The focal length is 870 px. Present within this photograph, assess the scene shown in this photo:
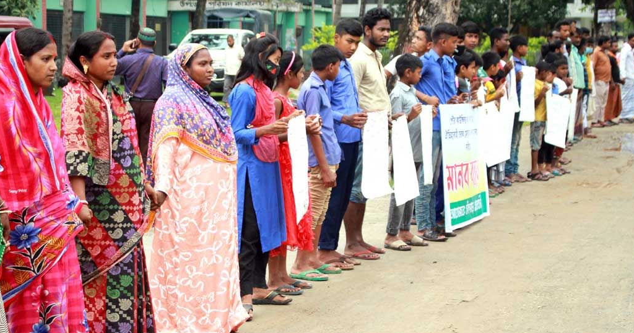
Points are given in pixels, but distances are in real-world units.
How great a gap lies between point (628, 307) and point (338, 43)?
10.2ft

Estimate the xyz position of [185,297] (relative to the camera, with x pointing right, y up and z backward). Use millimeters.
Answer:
(-767, -764, -5065)

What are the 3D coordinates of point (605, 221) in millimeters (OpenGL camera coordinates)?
(3023, -575, -9147)

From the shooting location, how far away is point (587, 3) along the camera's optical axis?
40162 millimetres

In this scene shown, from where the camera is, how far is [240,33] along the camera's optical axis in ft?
78.9

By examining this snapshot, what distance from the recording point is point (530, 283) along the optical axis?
6646 millimetres

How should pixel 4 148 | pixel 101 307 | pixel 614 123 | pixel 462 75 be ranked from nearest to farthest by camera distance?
pixel 4 148 → pixel 101 307 → pixel 462 75 → pixel 614 123

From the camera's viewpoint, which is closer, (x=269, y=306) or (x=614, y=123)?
(x=269, y=306)

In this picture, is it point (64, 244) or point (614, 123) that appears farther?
point (614, 123)

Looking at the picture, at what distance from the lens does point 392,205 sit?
798 centimetres

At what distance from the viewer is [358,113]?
22.7ft

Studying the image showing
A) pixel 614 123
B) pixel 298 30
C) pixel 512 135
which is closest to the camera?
pixel 512 135

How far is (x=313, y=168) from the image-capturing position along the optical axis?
6715 millimetres

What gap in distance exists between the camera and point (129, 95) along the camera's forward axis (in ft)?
15.3

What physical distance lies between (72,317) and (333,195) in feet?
11.4

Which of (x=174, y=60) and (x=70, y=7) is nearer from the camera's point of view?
(x=174, y=60)

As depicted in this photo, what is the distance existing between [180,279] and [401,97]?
3.43 m

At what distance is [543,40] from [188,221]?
3968 cm

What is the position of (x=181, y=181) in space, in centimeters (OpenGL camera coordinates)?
(-78, -9, -501)

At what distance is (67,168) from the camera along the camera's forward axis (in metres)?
4.16

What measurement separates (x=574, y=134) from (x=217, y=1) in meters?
20.2

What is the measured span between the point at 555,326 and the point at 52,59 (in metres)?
3.52

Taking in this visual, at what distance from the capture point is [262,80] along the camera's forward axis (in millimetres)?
5730
